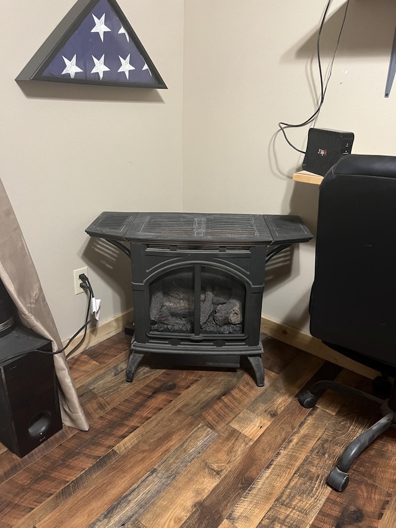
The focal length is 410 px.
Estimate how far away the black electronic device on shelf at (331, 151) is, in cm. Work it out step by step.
Edges: (332, 130), (323, 176)
Actual span ≈ 16.9 cm
Span in pixels = √((332 − 323)² + (176 − 130)²) = 47 px
Distance from the camera = focal length × actual span ÷ span in pixels = 410 × 16.9 ÷ 47 = 147.4 cm
